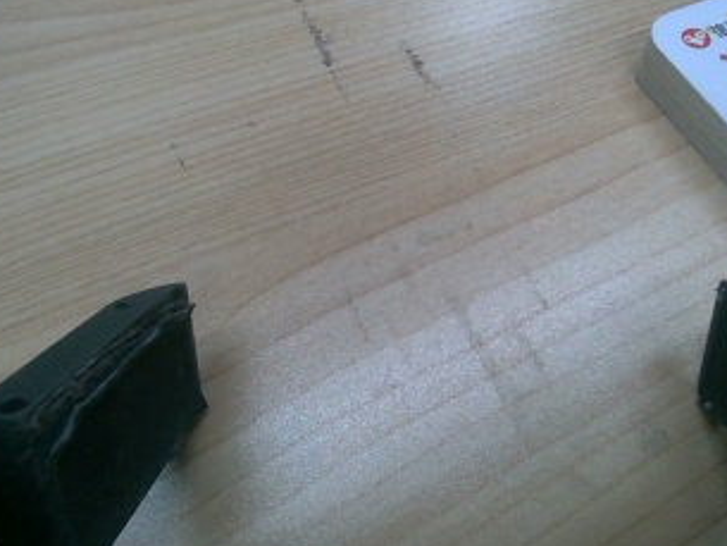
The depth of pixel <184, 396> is 8.1 cm.
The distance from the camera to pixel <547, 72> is 12.9 cm.
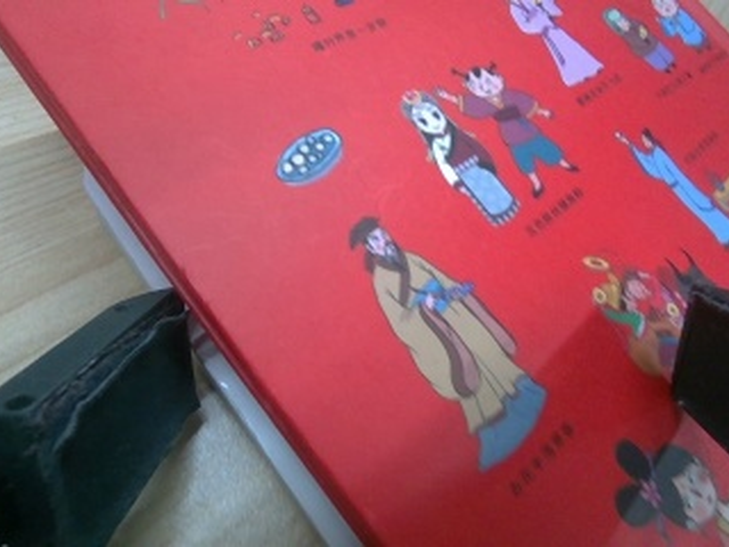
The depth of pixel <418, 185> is 8.6 cm.
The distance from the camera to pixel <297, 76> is 8.8 cm.
